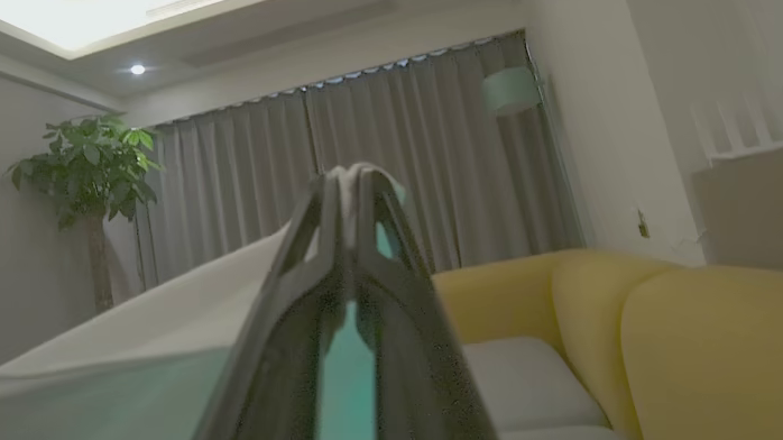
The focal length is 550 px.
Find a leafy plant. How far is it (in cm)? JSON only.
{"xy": [91, 170], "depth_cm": 315.7}
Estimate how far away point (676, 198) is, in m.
1.563
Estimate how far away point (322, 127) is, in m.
3.788
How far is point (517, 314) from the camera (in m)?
2.493
